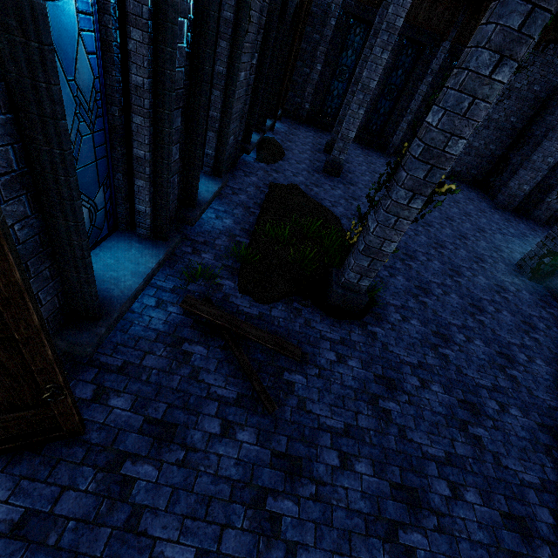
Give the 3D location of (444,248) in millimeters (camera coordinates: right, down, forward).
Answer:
(5505, -1031, 9297)

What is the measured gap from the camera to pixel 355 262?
4816 millimetres

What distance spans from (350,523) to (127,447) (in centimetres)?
248

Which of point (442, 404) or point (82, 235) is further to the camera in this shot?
point (442, 404)

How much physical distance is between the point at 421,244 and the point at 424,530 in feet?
25.0

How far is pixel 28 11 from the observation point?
1488mm

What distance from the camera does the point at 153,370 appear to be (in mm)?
3564

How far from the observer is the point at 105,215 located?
383cm

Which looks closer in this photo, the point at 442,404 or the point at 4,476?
the point at 4,476

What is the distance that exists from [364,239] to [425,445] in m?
3.13

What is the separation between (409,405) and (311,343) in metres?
1.74

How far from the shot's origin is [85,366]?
337cm

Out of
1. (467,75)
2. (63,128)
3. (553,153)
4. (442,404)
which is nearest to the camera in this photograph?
(63,128)

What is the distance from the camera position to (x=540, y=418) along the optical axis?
4879 mm

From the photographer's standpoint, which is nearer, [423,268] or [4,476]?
[4,476]

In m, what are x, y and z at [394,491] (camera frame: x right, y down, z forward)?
(1.38, 2.54, 3.34)

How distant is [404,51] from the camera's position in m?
15.1

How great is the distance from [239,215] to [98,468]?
18.2 ft

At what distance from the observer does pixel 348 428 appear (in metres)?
3.74

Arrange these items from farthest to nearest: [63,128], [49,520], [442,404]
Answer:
[442,404], [49,520], [63,128]

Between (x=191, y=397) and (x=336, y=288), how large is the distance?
301cm

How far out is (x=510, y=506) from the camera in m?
3.60

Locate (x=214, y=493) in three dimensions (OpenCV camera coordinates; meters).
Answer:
(-0.65, 2.18, 2.83)
